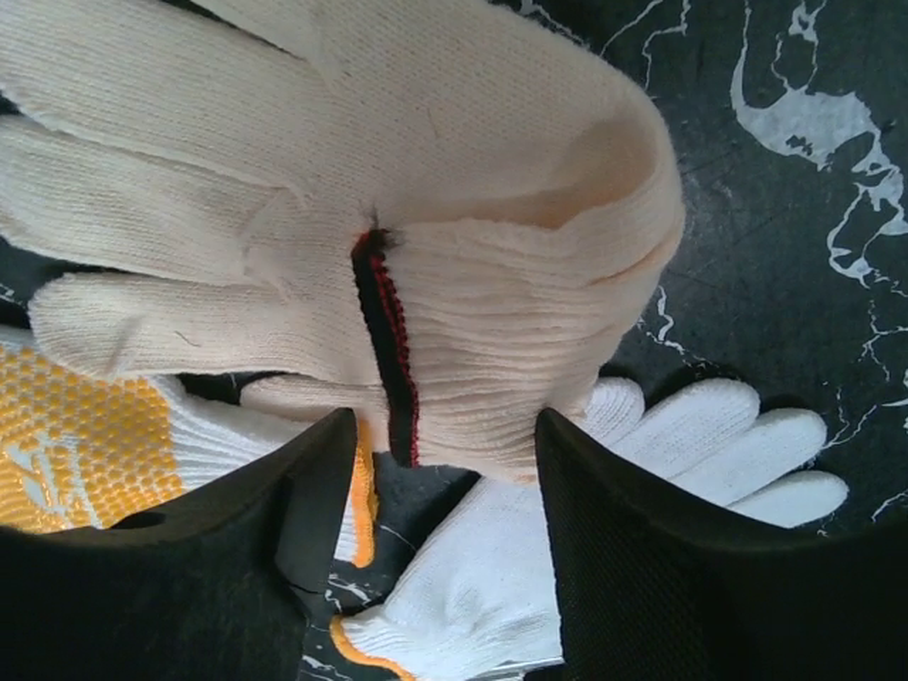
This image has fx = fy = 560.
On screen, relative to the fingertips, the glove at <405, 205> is higher.
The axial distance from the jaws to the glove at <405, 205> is 0.7 in.
